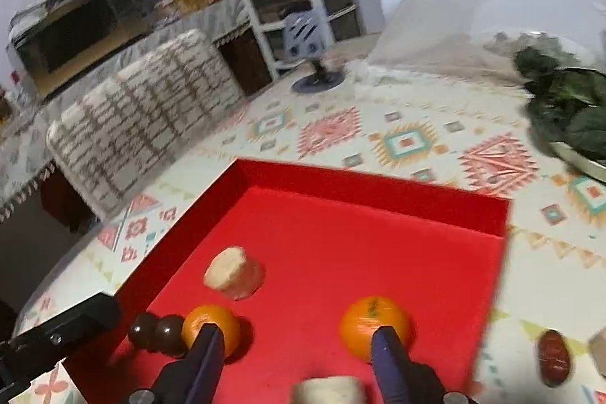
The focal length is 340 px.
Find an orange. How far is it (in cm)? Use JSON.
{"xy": [374, 312], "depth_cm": 16.7}
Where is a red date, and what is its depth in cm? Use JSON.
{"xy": [554, 360], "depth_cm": 13.0}
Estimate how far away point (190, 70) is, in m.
0.619
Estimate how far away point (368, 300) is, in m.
0.173
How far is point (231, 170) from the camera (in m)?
0.302
